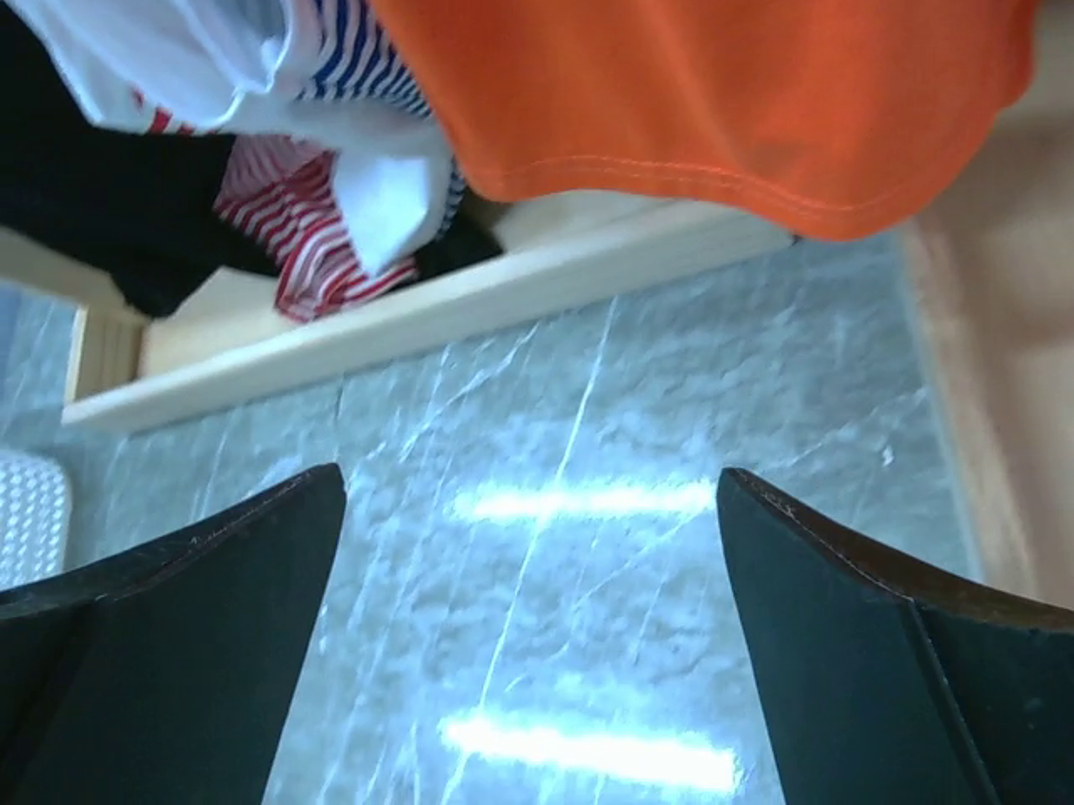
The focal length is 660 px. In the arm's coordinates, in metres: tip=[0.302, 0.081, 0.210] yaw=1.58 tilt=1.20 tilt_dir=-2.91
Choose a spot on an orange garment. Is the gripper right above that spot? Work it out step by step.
Orange garment: at (823, 116)
Spot straight below the gripper: (744, 535)
Error right in the picture ≈ 0.069 m
Error up in the picture ≈ 0.091 m
Picture right, in the arm's axes = (cos(yaw), sin(yaw)) = (cos(1.58), sin(1.58)) = (-0.009, 1.000)
Picture up, in the arm's axes = (-sin(yaw), cos(yaw)) = (-1.000, -0.009)
Move = error right × picture right + error up × picture up = 0.069 × (-0.009, 1.000) + 0.091 × (-1.000, -0.009) = (-0.092, 0.068) m
New position = tip + move = (0.302, 0.081) + (-0.092, 0.068) = (0.210, 0.149) m
Length of the move = √((-0.092)² + 0.068²) = 0.114 m
Lined up (within 0.02 m)? 0.114 ≥ 0.02, so no
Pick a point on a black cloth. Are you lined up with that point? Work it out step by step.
Black cloth: at (121, 202)
Spot straight below the gripper: (744, 535)
Error right in the picture ≈ -0.294 m
Error up in the picture ≈ 0.182 m
Picture right, in the arm's axes = (cos(yaw), sin(yaw)) = (cos(1.58), sin(1.58)) = (-0.009, 1.000)
Picture up, in the arm's axes = (-sin(yaw), cos(yaw)) = (-1.000, -0.009)
Move = error right × picture right + error up × picture up = -0.294 × (-0.009, 1.000) + 0.182 × (-1.000, -0.009) = (-0.179, -0.296) m
New position = tip + move = (0.302, 0.081) + (-0.179, -0.296) = (0.123, -0.215) m
Length of the move = √((-0.179)² + (-0.296)²) = 0.346 m
Lined up (within 0.02 m)? 0.346 ≥ 0.02, so no
